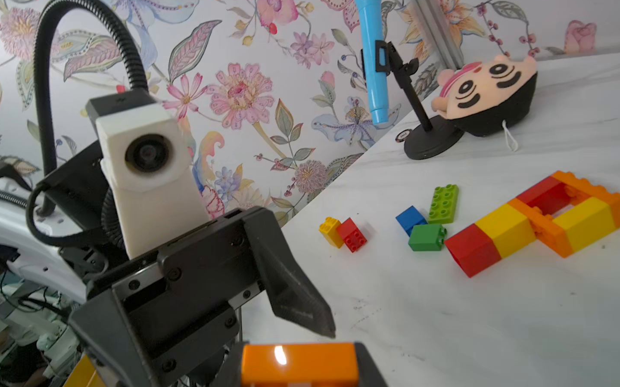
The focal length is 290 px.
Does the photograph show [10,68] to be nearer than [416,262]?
No

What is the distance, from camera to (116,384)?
10.6 centimetres

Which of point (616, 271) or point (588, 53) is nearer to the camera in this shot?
point (616, 271)

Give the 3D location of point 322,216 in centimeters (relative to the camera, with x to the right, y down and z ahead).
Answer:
(2.5, 4.6, 63.3)

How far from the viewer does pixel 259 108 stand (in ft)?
2.286

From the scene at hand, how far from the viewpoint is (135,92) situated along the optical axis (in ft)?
0.429

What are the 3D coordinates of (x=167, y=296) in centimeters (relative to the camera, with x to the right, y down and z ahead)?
(-7.7, 5.1, 15.1)

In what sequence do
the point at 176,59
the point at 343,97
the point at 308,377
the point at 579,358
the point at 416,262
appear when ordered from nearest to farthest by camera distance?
the point at 308,377
the point at 579,358
the point at 416,262
the point at 176,59
the point at 343,97

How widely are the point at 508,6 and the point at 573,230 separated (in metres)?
0.482

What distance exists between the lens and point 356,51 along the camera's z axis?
723mm

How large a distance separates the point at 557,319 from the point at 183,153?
316 millimetres

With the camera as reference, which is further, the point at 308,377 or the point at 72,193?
the point at 72,193

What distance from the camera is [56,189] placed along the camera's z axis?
0.172 meters

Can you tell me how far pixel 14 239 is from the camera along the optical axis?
10.07 inches

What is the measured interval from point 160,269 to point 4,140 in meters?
0.667

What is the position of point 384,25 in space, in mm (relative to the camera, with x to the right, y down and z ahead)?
(175, -375, 708)

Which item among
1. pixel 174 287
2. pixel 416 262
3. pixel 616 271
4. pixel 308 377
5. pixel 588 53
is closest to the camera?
pixel 308 377

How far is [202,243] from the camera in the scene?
0.518 feet

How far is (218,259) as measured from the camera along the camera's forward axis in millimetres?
165

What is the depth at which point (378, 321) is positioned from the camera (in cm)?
35.5

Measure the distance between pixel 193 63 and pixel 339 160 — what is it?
413mm

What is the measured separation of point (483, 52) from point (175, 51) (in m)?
0.680

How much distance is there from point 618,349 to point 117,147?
34.3 centimetres
